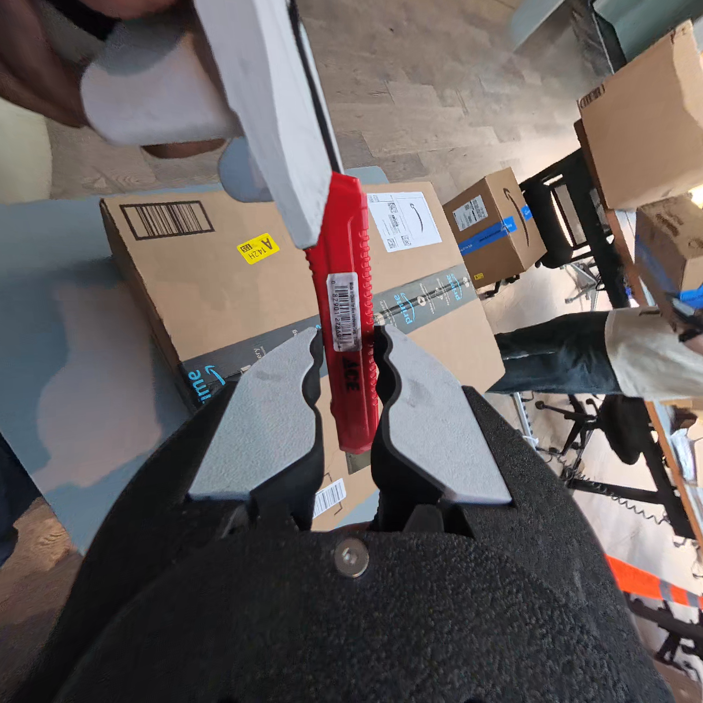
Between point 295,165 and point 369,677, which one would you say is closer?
point 369,677

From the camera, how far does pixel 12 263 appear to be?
12.99 inches

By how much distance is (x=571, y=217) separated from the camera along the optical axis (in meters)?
1.959

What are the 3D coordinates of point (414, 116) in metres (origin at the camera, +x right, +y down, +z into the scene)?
(0.447, -1.664, 2.089)

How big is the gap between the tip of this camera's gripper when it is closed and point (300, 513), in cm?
26.2

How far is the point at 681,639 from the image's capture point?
2633 mm

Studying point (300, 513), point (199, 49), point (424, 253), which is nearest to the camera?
point (199, 49)

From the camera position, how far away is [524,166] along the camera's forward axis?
3010mm

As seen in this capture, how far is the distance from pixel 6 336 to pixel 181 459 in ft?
1.369

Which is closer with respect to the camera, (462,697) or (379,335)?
(462,697)

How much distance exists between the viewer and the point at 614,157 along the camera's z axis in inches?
45.74

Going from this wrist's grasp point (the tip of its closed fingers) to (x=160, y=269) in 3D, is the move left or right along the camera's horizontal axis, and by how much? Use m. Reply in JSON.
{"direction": "left", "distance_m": 0.189}

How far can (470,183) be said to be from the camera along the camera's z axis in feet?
7.724

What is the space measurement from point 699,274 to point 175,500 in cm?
70.7

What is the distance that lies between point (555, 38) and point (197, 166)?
6468 mm

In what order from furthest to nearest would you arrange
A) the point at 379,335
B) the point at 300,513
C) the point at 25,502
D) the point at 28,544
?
1. the point at 28,544
2. the point at 25,502
3. the point at 300,513
4. the point at 379,335

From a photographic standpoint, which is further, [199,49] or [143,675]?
[199,49]

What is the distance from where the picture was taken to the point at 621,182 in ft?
3.826

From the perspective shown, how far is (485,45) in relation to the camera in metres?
2.994

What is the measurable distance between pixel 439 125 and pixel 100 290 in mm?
2679

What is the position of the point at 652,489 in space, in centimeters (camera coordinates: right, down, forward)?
(346.5, 158.8, 339.8)

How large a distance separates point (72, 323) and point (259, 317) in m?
0.227

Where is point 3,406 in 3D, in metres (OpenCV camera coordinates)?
(-0.364, 0.057, 0.309)

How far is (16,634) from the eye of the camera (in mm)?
737

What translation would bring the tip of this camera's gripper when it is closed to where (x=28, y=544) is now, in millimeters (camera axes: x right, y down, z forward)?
(-846, 515, 629)

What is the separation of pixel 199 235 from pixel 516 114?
4.166 m

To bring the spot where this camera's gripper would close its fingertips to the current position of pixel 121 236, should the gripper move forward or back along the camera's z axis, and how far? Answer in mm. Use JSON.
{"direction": "forward", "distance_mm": 138}
